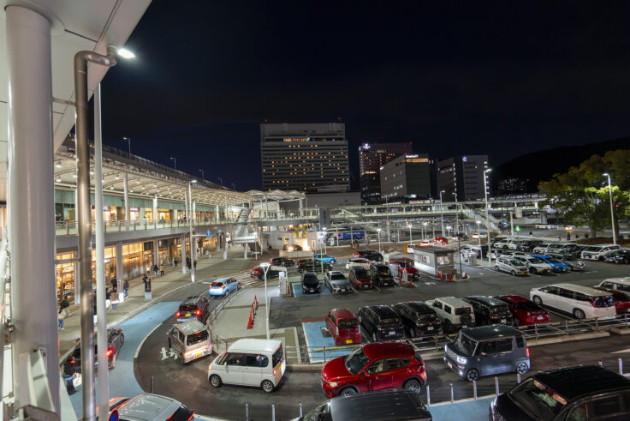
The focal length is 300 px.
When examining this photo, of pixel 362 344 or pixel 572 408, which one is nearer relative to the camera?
pixel 572 408

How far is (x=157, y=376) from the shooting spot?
1030cm

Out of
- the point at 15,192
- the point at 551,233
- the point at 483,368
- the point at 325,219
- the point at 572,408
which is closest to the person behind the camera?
the point at 15,192

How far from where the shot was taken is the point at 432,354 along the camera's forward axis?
10.7 metres

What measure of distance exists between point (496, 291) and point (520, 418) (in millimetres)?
14926

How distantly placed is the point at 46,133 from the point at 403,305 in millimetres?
13424

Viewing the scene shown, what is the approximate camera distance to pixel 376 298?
18.7 metres

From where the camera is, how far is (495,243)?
123 ft

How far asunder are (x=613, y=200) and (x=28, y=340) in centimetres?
4572

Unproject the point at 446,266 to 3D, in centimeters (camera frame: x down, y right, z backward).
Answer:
(435, 1028, -2328)

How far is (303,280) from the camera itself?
21.0 m

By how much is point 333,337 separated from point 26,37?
12440mm

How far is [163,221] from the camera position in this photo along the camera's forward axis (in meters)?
26.7

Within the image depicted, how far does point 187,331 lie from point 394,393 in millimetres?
8385

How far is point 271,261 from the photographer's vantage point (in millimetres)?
31453

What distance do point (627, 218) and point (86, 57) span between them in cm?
5492

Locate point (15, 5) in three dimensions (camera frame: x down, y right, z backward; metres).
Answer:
(-1.92, -2.81, -2.79)

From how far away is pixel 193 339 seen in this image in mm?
11273

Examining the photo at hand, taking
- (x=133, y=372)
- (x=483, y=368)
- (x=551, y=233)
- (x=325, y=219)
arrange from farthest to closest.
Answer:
1. (x=551, y=233)
2. (x=325, y=219)
3. (x=133, y=372)
4. (x=483, y=368)

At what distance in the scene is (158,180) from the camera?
25.4 m

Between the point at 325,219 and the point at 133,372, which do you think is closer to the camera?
the point at 133,372

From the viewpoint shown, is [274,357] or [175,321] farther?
[175,321]

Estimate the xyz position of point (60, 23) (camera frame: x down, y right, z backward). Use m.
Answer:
(-1.99, -2.72, -3.18)
